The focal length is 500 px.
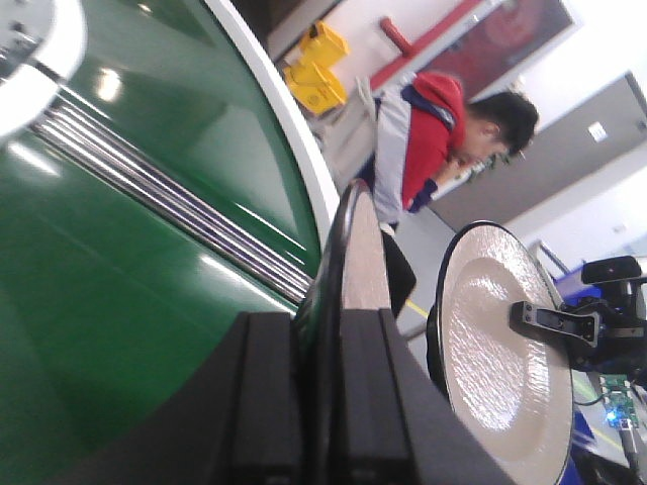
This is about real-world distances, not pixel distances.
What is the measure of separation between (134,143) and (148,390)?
34.4 cm

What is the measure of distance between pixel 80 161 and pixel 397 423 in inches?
23.20

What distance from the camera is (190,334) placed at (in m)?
0.56

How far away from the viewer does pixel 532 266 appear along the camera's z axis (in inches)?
18.81

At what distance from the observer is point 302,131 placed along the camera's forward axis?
1.07m

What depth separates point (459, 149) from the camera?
157.9cm

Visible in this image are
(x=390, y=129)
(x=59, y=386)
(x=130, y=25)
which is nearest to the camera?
(x=59, y=386)

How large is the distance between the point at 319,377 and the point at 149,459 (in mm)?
33

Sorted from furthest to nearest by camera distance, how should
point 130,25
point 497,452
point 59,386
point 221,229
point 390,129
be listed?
point 390,129
point 130,25
point 221,229
point 59,386
point 497,452

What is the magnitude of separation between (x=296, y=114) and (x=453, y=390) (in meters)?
0.82

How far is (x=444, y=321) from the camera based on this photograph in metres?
0.38

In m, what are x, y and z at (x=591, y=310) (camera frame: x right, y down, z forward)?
(0.257, 0.083, 0.460)

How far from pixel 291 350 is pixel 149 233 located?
53.9cm

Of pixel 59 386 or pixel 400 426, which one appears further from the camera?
pixel 59 386

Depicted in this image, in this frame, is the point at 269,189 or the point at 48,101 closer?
the point at 48,101

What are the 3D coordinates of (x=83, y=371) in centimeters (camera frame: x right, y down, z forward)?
(-20.0, 13.2, 43.8)

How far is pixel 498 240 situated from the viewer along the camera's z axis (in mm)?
448

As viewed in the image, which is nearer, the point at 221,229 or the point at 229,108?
the point at 221,229

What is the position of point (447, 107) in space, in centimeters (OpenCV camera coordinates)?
(42.2, -35.4, 155.9)

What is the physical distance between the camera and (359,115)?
165.8 cm

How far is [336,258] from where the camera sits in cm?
11.8

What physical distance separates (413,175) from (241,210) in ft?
3.02

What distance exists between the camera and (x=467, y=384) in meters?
0.38
